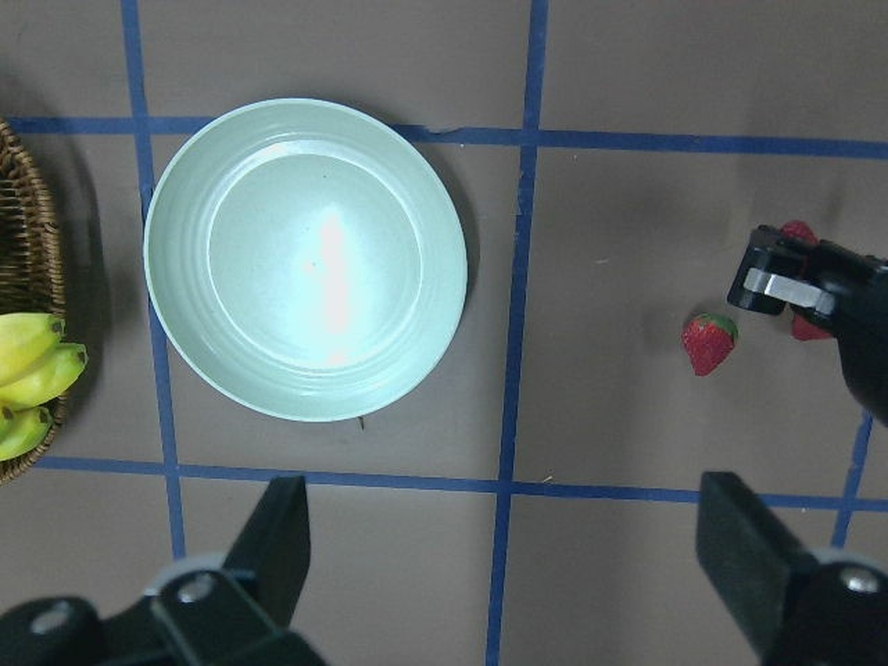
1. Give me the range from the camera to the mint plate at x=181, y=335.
The mint plate at x=181, y=335 sits about 16.2 inches away.
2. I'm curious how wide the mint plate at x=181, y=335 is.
Something like 7.8 inches.
